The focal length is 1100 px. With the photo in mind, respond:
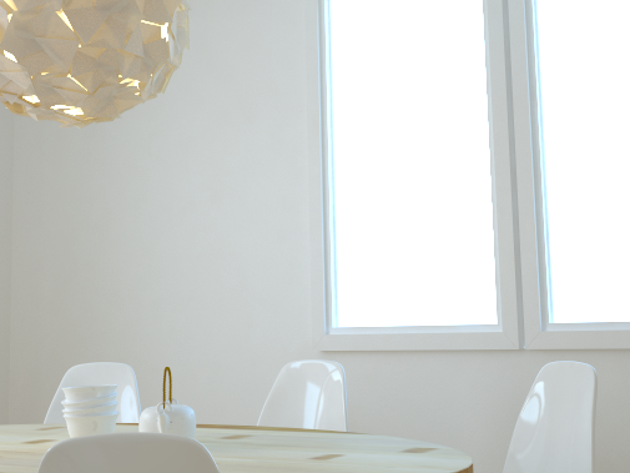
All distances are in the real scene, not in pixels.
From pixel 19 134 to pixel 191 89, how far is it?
3.81 ft

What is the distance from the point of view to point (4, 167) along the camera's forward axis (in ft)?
18.8

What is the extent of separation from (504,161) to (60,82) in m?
1.87

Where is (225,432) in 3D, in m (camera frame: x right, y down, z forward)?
(-0.26, 0.57, 3.31)

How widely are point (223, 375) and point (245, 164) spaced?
0.92m

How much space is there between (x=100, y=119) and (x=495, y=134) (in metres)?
1.67

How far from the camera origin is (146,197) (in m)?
5.23

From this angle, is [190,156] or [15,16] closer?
[15,16]

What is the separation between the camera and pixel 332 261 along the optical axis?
4.58 m

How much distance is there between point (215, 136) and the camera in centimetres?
500

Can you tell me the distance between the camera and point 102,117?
3067 mm

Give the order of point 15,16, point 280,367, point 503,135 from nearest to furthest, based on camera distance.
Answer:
1. point 15,16
2. point 503,135
3. point 280,367

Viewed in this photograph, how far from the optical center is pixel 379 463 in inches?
100

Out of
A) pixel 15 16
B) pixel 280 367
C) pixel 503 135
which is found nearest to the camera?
pixel 15 16

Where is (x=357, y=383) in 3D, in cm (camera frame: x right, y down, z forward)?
(17, 59, 452)

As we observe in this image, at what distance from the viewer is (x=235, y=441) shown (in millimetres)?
3087

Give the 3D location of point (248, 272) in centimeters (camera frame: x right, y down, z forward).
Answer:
(-28, 15, 486)

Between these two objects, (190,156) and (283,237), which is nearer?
(283,237)

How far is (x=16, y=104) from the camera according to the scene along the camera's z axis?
299 cm

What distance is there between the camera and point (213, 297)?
4.97 meters

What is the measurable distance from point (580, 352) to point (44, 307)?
2796 millimetres

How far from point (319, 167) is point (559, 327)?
123 centimetres

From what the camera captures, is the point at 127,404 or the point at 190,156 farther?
the point at 190,156
